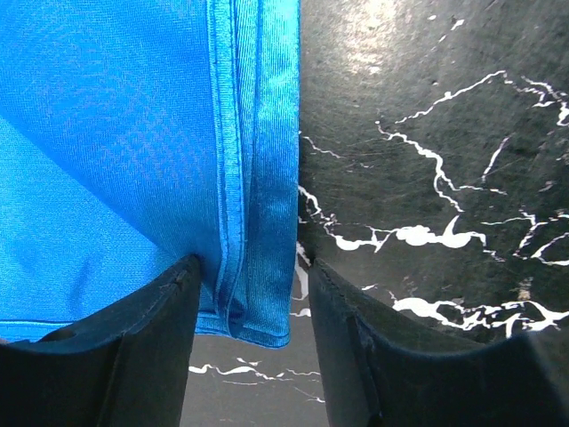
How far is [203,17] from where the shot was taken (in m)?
0.110

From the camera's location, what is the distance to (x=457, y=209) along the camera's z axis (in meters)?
0.148

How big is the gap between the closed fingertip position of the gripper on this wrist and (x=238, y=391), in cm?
7.2

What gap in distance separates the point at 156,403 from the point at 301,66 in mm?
104

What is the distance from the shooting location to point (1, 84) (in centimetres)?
11.5

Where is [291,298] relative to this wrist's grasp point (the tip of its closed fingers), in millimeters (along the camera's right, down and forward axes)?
(15, 16, 11)

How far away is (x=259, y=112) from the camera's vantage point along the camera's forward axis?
122 millimetres

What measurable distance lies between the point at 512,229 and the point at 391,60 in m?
0.082

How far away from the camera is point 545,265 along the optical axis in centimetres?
16.0

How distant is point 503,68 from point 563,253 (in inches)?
3.17

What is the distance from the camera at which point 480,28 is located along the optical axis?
0.404 feet

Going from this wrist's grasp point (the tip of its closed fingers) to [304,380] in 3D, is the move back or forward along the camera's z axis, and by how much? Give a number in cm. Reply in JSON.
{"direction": "forward", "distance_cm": 2.9}

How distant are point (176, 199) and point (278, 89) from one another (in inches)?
1.98

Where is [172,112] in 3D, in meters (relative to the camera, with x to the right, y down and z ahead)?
(-0.036, -0.032, 0.120)

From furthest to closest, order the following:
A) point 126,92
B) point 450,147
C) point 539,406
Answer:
point 450,147 > point 126,92 > point 539,406

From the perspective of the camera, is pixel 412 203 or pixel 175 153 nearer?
pixel 175 153

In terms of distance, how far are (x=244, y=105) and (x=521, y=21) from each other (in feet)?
0.293

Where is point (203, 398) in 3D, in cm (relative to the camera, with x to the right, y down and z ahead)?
(-3.9, 8.8, 17.9)

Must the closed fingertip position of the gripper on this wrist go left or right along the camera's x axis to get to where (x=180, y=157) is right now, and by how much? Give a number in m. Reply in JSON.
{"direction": "left", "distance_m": 0.022}

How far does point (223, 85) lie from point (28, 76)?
0.202ft

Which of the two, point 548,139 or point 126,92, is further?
point 548,139

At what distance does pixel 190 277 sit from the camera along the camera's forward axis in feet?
0.404

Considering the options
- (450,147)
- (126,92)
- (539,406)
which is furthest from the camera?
(450,147)

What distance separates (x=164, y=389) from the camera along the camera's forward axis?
0.092m

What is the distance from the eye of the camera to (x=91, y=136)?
0.122 meters

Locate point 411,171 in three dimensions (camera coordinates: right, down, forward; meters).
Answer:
(0.045, -0.015, 0.140)

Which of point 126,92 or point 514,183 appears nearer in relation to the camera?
point 126,92
